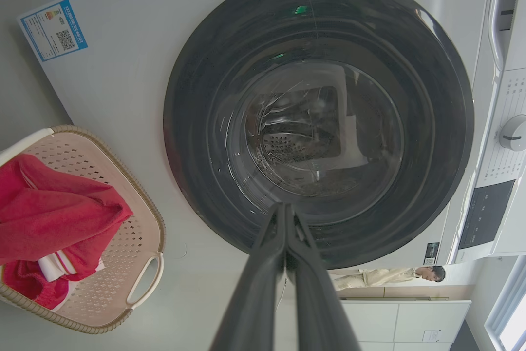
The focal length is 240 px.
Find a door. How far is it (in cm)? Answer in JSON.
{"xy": [197, 146], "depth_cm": 37.2}
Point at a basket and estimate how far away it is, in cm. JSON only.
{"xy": [145, 214], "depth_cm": 43.4}
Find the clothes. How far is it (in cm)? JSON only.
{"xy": [45, 209], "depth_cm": 29.6}
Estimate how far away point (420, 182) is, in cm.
36.6
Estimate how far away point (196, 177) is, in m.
0.393
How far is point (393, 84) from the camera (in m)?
0.324
